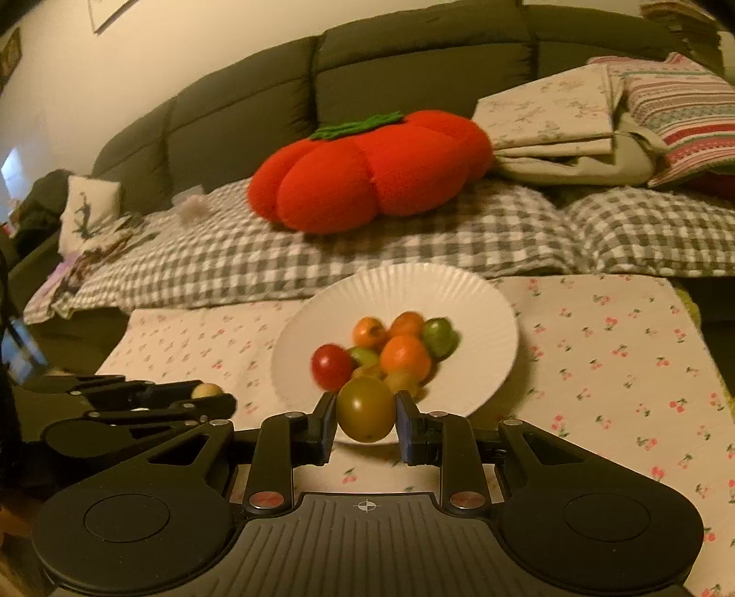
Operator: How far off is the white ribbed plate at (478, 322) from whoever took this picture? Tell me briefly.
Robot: Somewhere near 29.0 centimetres.
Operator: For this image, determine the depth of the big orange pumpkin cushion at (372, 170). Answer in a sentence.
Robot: That's 36.7 centimetres.
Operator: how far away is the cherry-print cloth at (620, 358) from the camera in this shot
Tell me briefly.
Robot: About 24.1 centimetres.
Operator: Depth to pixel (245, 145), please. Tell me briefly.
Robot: About 86.0 centimetres from the camera.
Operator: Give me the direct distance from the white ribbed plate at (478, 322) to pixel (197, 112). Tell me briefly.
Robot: Looks like 112.4 centimetres.
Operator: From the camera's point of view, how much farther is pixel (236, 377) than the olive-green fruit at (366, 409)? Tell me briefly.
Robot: Close to 21.4 centimetres.
